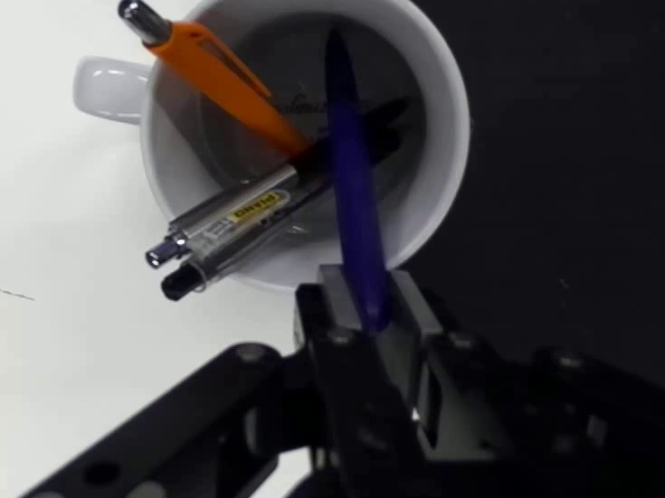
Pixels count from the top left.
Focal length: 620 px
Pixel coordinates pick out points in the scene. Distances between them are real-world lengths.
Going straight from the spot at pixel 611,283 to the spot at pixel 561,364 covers 6.4 in.
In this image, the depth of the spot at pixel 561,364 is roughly 5.1 in.
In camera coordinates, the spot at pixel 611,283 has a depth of 10.8 in.
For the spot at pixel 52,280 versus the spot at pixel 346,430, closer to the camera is the spot at pixel 346,430.
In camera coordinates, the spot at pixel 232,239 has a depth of 6.4 in.
